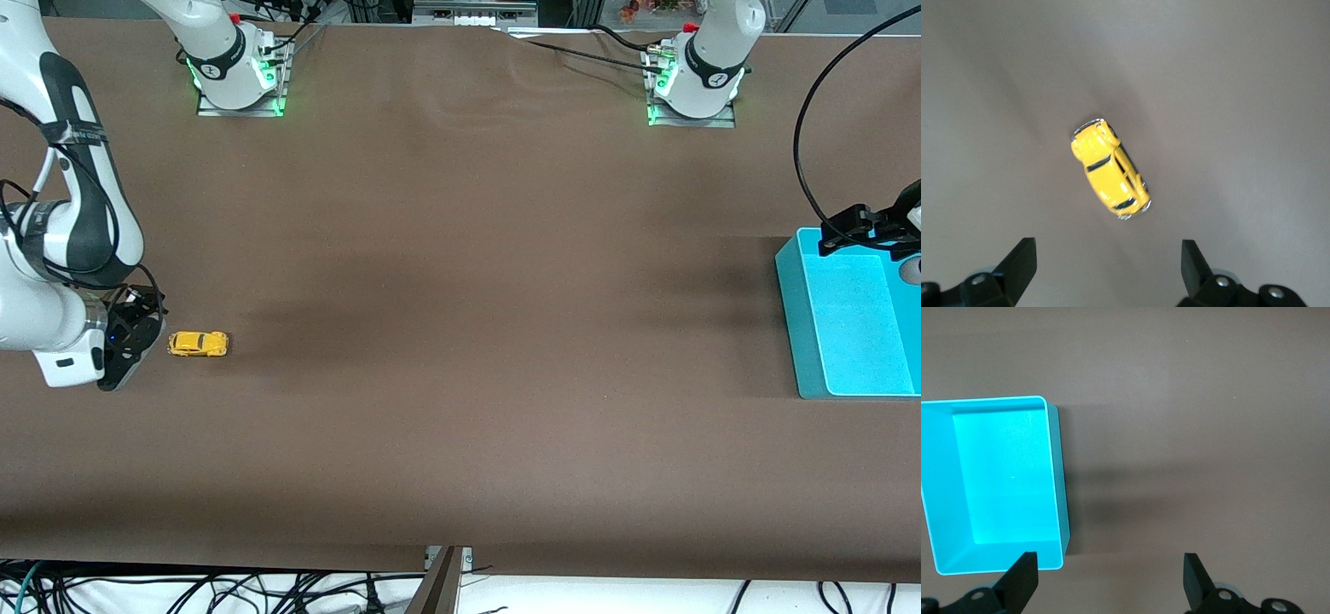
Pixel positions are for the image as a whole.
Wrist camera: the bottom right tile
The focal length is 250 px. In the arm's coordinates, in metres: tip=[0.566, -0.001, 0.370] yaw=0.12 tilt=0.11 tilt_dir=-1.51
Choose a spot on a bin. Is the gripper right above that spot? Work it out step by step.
Bin: pixel (1058, 473)
Going straight down, the gripper lands at: (1123, 458)
Error right in the image ≈ -0.125 m
Error up in the image ≈ -0.017 m
Image right, in the arm's axes = (cos(yaw), sin(yaw)) = (cos(0.12), sin(0.12)) = (0.993, 0.120)
Image up, in the arm's axes = (-sin(yaw), cos(yaw)) = (-0.120, 0.993)
Move = error right × image right + error up × image up = -0.125 × (0.993, 0.120) + (-0.017) × (-0.120, 0.993) = (-0.122, -0.032) m
New position = tip + move = (0.566, -0.001) + (-0.122, -0.032) = (0.444, -0.033) m
Length of the move = √((-0.122)² + (-0.032)²) = 0.126 m
Lined up (within 0.02 m)? 0.126 ≥ 0.02, so no
